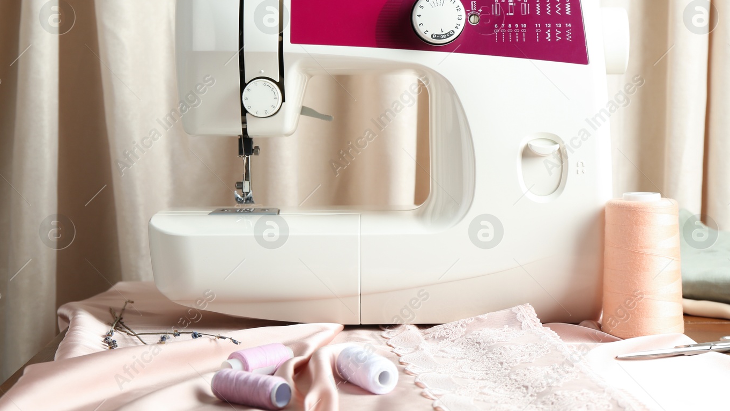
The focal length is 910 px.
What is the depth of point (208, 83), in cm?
77.7
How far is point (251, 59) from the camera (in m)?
0.776
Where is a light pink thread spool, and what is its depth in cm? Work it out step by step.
Pixel: (642, 266)
Edge pixels: (642, 192), (642, 335)
Apparent size = 335 - 192 = 143 px
True size ≈ 11.2 cm
Depth = focal length * true size / apparent size = 910 * 11.2 / 143 = 71.3 cm
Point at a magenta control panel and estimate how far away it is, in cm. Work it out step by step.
Pixel: (483, 15)
Edge pixels: (290, 10), (583, 26)
Apparent size = sqrt((583 - 290)^2 + (26 - 10)^2) = 293 px
True size ≈ 25.3 cm
Depth = focal length * true size / apparent size = 910 * 25.3 / 293 = 78.6 cm
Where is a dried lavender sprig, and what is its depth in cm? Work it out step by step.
Pixel: (160, 334)
Edge pixels: (111, 327), (240, 342)
Apparent size = sqrt((240 - 111)^2 + (342 - 327)^2) = 130 px
True size ≈ 10.7 cm
Depth = focal length * true size / apparent size = 910 * 10.7 / 130 = 74.9 cm
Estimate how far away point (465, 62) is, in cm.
77.6
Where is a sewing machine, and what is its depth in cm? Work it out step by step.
Pixel: (479, 140)
Edge pixels: (187, 178), (606, 127)
Apparent size = sqrt((606 - 187)^2 + (178 - 127)^2) = 422 px
True size ≈ 36.0 cm
Depth = focal length * true size / apparent size = 910 * 36.0 / 422 = 77.6 cm
